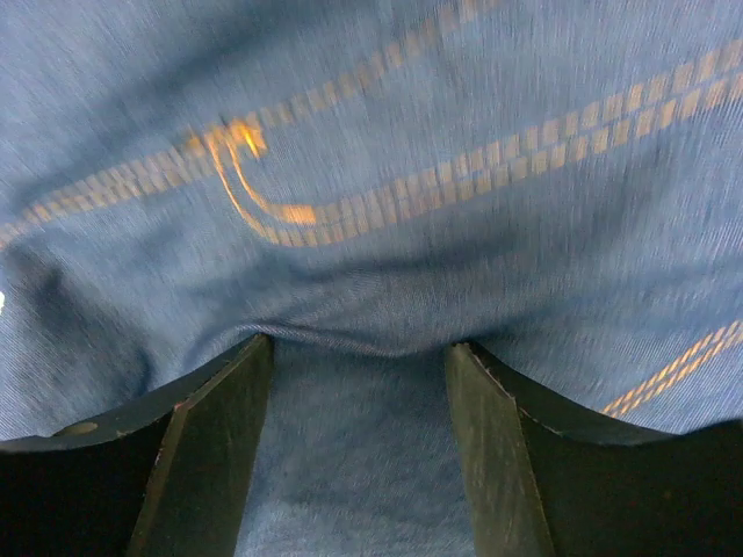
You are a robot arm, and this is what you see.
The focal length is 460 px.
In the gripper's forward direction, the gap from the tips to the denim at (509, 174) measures 2 cm.
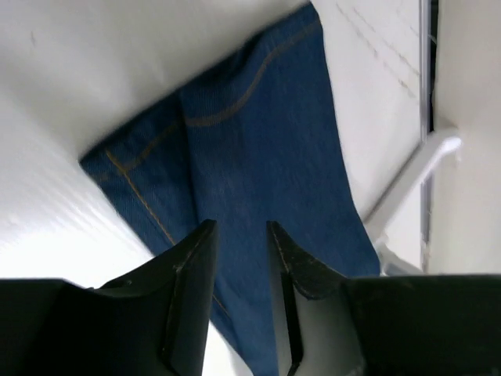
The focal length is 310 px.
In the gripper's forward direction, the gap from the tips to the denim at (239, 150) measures 6 cm.
